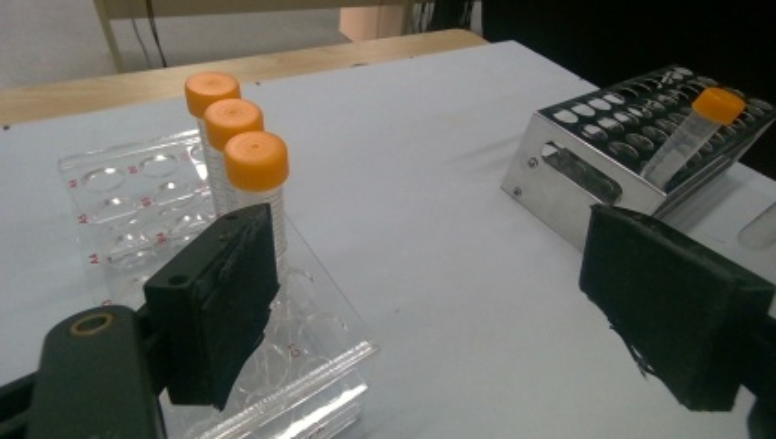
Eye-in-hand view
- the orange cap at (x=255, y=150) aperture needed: 0.8 inches
